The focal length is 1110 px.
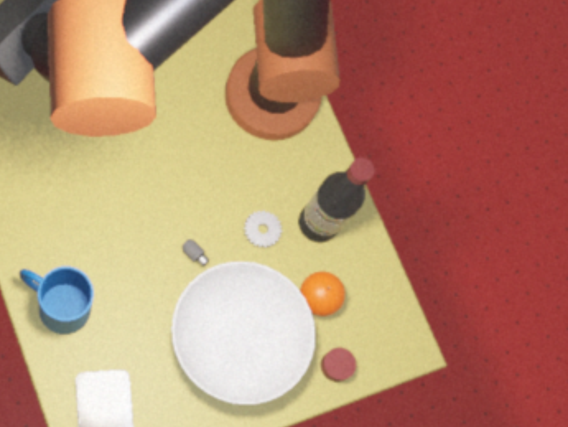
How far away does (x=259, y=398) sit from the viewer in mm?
1463

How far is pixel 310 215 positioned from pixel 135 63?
513 mm

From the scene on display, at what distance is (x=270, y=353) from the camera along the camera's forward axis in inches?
60.17

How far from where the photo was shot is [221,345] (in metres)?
1.52

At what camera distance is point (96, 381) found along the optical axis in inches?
57.70

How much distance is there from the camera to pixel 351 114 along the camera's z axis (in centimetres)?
253.4

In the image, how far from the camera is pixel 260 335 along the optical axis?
1535 millimetres

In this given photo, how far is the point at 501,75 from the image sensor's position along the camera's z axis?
2.64m

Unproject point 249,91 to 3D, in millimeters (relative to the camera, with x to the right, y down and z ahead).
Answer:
(-50, -175, 1601)

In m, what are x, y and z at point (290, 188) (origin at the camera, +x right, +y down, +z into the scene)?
(0.009, -0.036, 1.612)

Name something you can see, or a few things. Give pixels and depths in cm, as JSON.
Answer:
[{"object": "bowl", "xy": [242, 332], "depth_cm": 153.1}, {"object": "gear", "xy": [257, 236], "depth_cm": 156.8}, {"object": "mug", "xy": [61, 297], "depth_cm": 149.3}]

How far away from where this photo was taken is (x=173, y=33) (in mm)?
1095
